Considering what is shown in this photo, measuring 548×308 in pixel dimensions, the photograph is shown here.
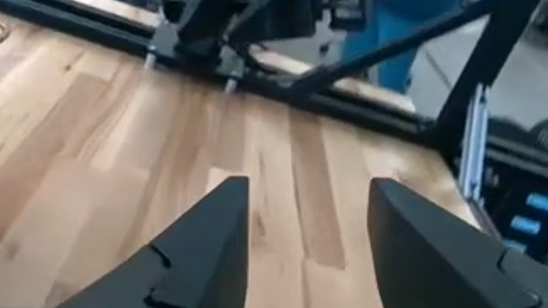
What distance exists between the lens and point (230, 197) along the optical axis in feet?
0.31

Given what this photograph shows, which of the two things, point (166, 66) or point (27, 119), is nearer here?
point (27, 119)

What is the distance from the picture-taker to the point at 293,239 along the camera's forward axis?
491 millimetres

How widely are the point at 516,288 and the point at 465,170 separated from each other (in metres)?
0.68

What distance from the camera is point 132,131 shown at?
55.0 cm

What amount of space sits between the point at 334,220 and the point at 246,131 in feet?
0.53

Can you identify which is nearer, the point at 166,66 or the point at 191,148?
the point at 191,148

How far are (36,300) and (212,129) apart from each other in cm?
30.2

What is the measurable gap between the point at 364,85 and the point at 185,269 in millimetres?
834

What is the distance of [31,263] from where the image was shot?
0.37 meters

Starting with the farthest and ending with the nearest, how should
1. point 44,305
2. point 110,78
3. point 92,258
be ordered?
point 110,78 > point 92,258 > point 44,305

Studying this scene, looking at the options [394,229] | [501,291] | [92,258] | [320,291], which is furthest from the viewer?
[320,291]

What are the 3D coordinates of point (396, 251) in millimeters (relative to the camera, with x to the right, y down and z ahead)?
(20, 16, 91)

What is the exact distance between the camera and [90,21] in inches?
27.50

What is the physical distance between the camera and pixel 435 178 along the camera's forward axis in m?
0.70

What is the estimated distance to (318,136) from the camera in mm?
689

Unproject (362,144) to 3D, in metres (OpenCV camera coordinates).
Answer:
(0.115, -0.013, 0.716)

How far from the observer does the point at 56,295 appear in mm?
352

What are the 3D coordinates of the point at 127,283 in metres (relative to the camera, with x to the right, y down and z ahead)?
(-0.017, 0.015, 0.065)

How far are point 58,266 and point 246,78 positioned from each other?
40.3 centimetres

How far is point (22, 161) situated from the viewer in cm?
45.0

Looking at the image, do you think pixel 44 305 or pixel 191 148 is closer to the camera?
pixel 44 305

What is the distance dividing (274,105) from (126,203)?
316 mm
